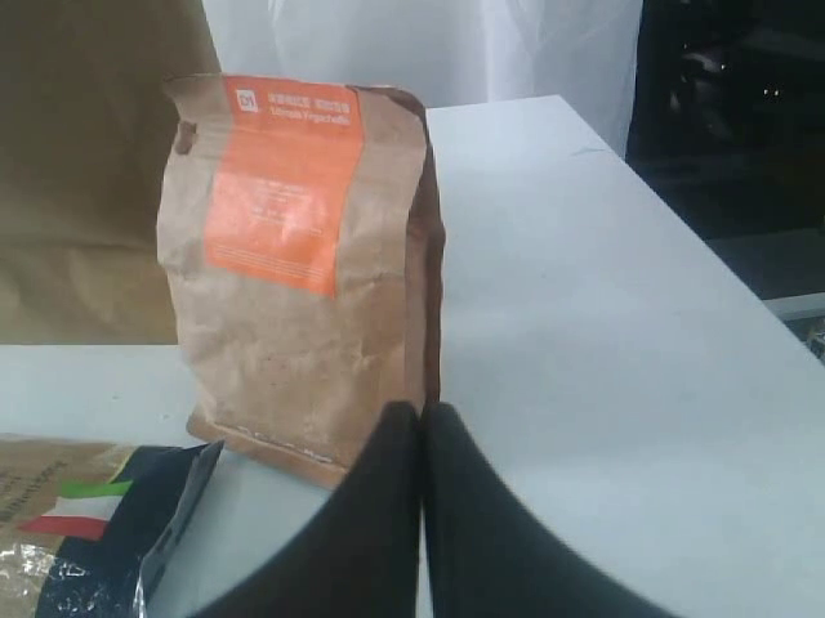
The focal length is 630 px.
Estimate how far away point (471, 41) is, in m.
0.768
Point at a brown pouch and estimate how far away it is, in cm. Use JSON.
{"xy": [302, 231], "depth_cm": 26.5}
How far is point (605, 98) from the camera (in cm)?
82.1
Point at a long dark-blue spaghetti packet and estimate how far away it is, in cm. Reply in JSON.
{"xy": [96, 515], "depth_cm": 29.6}
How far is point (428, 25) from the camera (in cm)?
75.0
